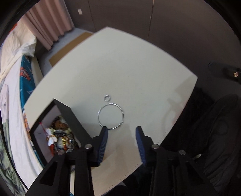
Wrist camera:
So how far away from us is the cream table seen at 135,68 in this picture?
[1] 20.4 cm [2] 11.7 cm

[1] 20.4 cm

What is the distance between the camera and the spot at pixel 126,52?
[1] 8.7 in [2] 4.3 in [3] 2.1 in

[1] 8.7 in

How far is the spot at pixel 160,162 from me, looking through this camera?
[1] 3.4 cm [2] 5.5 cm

[2] 5.5 cm

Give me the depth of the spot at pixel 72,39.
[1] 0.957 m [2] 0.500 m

[1] 0.957 m

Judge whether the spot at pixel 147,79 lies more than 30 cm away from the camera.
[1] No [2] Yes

[1] No

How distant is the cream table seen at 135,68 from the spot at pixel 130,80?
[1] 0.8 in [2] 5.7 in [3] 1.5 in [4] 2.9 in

[3] 1.5 in

